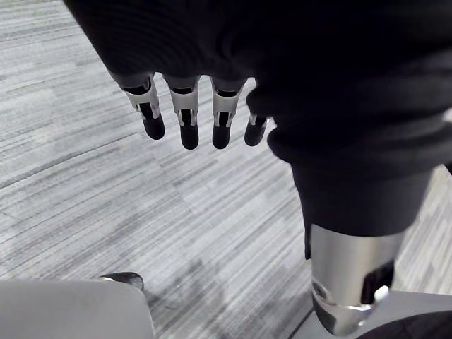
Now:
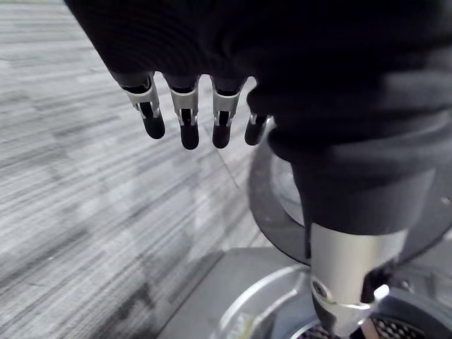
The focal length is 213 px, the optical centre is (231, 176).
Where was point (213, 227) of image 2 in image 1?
hidden
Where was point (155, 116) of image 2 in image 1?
on the gripper
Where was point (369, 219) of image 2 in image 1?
on the gripper
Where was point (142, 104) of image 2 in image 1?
on the gripper
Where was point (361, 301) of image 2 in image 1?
on the gripper
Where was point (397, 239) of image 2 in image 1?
on the gripper
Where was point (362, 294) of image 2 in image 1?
on the gripper
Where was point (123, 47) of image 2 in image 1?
on the gripper
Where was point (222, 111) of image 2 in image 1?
on the gripper
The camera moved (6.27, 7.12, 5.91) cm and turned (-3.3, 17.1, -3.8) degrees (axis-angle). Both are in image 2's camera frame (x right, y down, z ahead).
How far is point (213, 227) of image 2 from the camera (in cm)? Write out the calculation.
Match in image 1: hidden, so can't triangulate
Depth ≈ 71.3 cm
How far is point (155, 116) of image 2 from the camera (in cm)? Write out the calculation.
Match in image 1: it moves with the camera, so can't triangulate
Depth ≈ 15.1 cm
